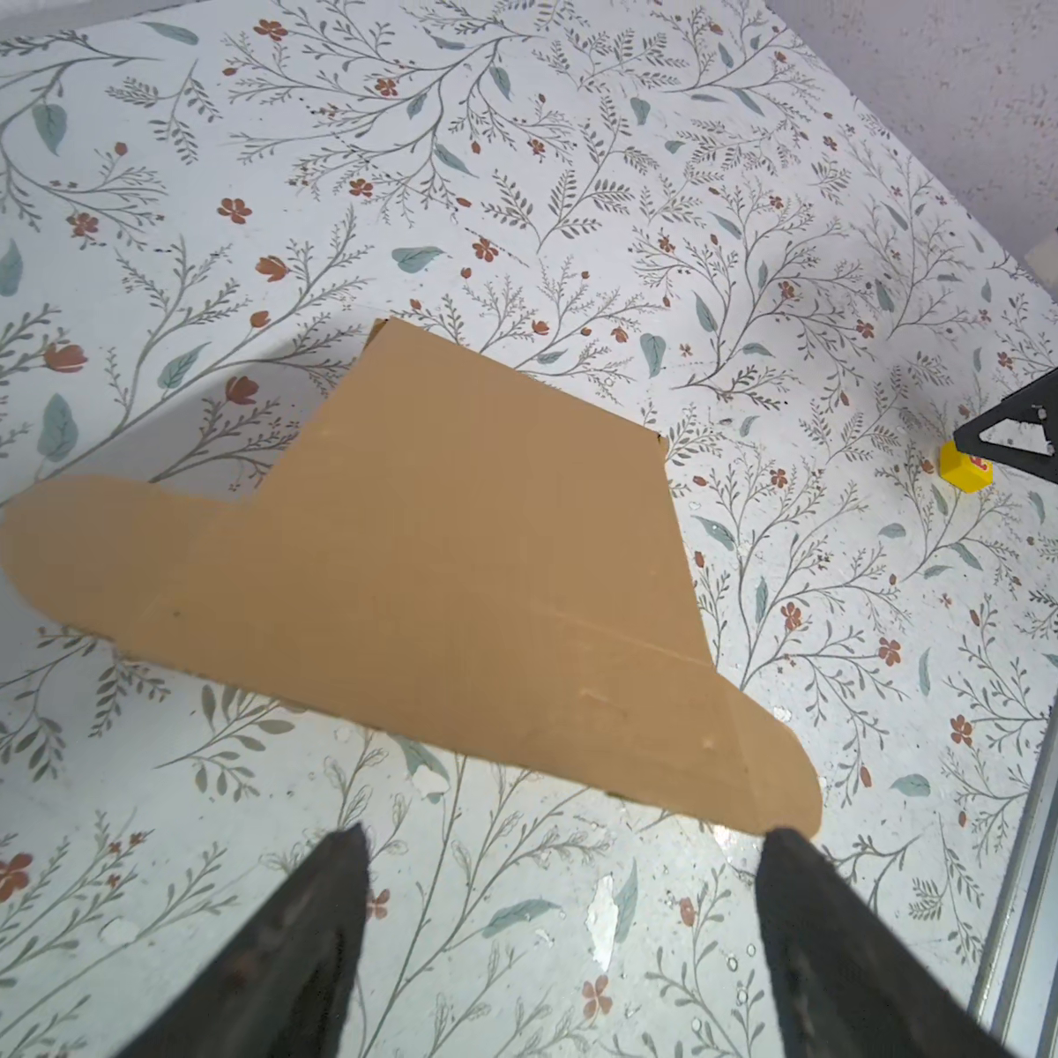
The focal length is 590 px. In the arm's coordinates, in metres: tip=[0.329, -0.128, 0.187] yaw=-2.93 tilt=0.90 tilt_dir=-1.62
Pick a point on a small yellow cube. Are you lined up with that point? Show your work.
Small yellow cube: pixel (967, 472)
Where the gripper would land if it went straight down: (442, 813)
Error right in the picture ≈ 0.358 m
Error up in the picture ≈ 0.205 m
Picture right, in the arm's axes = (cos(yaw), sin(yaw)) = (cos(-2.93), sin(-2.93)) = (-0.978, -0.210)
Picture up, in the arm's axes = (-sin(yaw), cos(yaw)) = (0.210, -0.978)
Move = error right × picture right + error up × picture up = 0.358 × (-0.978, -0.210) + 0.205 × (0.210, -0.978) = (-0.307, -0.276) m
Goal = tip + move = (0.329, -0.128) + (-0.307, -0.276) = (0.022, -0.404) m
Distance to move = √((-0.307)² + (-0.276)²) = 0.413 m
Lined up (within 0.02 m)? 0.413 ≥ 0.02, so no
